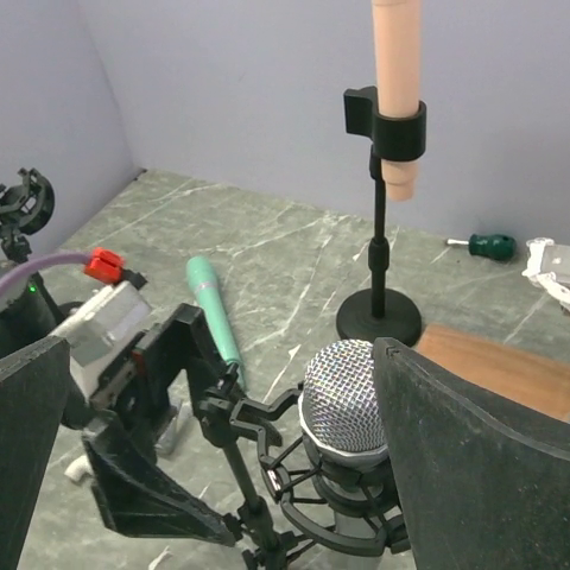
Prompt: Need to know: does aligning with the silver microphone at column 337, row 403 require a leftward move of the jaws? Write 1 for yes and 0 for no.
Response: 0

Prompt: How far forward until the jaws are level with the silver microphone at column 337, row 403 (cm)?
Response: 1.7cm

